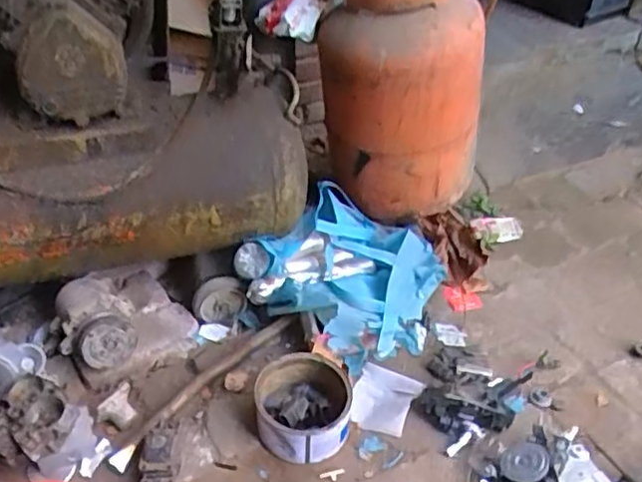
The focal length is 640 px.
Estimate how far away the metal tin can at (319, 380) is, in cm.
101.9
